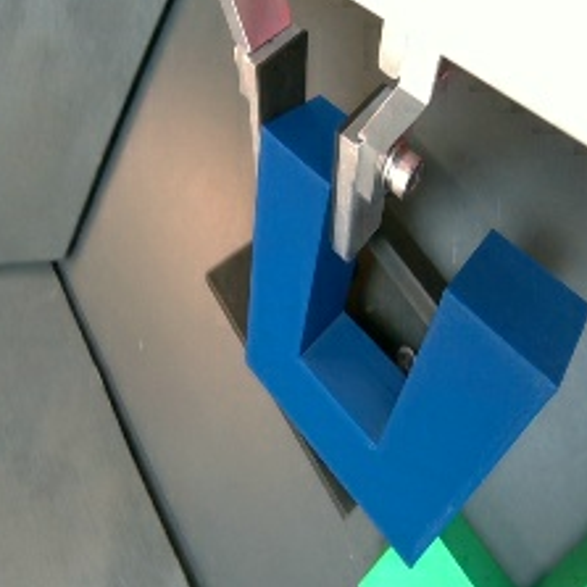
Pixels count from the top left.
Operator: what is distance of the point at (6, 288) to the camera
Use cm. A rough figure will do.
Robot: 36 cm.
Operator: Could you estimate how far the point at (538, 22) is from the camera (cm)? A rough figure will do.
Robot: 6 cm.
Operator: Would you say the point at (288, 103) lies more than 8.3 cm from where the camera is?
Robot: Yes
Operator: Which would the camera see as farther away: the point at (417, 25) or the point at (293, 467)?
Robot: The point at (293, 467) is further away.
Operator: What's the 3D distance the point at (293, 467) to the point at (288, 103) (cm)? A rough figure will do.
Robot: roughly 17 cm
